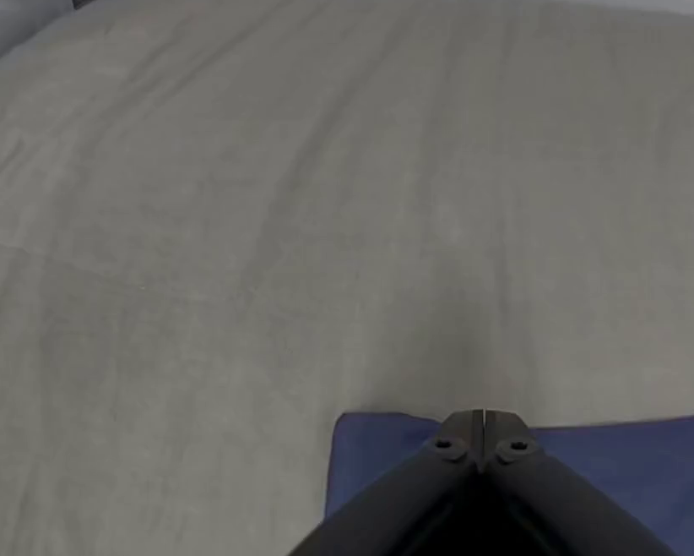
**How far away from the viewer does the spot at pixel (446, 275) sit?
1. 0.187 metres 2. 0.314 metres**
2

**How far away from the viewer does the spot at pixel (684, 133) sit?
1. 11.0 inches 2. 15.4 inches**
2

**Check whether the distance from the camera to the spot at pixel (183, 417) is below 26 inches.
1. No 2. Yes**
2

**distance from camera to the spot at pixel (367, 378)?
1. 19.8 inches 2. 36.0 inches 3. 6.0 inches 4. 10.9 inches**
4

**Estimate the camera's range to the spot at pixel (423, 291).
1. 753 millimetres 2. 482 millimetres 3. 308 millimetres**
3

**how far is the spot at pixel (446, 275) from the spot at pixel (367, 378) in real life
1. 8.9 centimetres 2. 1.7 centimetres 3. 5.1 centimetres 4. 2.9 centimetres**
1

